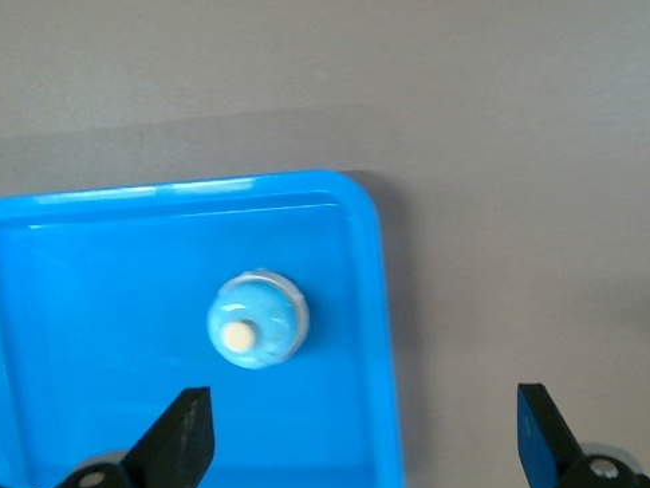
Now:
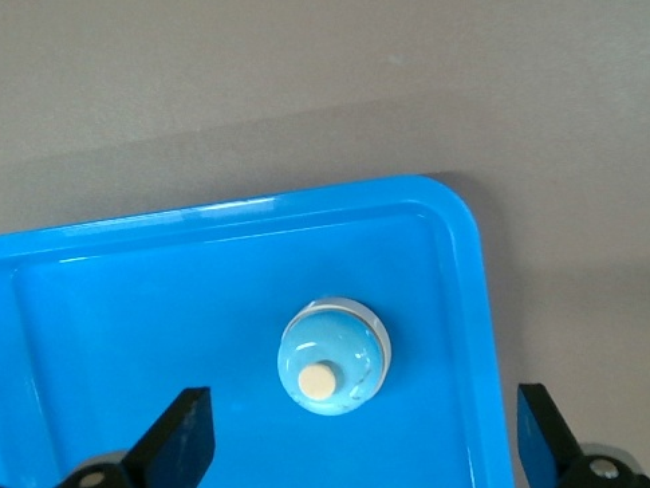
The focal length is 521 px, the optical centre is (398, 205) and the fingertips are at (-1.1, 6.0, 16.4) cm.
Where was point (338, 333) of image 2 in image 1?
[262, 300]
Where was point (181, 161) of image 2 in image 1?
[141, 148]
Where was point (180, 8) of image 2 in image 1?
[147, 19]
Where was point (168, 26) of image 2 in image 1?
[136, 33]
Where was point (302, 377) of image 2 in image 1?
[227, 333]
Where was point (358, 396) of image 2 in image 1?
[273, 352]
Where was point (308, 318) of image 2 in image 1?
[239, 285]
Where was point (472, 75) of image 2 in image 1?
[386, 93]
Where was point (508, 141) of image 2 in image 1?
[413, 149]
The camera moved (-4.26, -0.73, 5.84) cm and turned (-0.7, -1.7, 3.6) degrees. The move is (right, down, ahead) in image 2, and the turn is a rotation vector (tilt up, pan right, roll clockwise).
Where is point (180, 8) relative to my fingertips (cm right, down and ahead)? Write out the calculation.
In image 1: (147, 19)
Lens distortion: small, but there's too little parallax to triangulate reliably
Depth ~ 29.5 cm
Right of the camera ~ -12.5 cm
Down from the camera ~ -11.3 cm
From the fingertips = (right, down, depth) - fingertips = (-12.5, -11.3, 29.5) - (-1.1, 6.0, 16.4) = (-11.4, -17.3, 13.1) cm
Between the fingers? no
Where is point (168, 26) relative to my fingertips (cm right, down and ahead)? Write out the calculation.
In image 1: (136, 33)
Lens distortion: small, but there's too little parallax to triangulate reliably
Depth ~ 29.8 cm
Right of the camera ~ -13.3 cm
Down from the camera ~ -10.4 cm
From the fingertips = (right, down, depth) - fingertips = (-13.3, -10.4, 29.8) - (-1.1, 6.0, 16.4) = (-12.2, -16.4, 13.4) cm
Between the fingers? no
